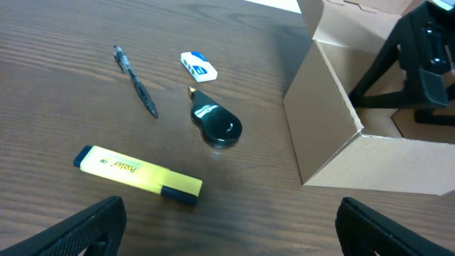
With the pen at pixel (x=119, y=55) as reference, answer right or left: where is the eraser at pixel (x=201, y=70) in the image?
right
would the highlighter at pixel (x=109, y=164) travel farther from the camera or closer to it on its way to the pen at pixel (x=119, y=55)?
farther
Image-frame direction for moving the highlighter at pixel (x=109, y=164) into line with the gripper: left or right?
right
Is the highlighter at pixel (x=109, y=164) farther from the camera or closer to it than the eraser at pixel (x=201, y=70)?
closer
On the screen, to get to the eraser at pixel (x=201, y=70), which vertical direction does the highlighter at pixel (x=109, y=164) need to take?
up
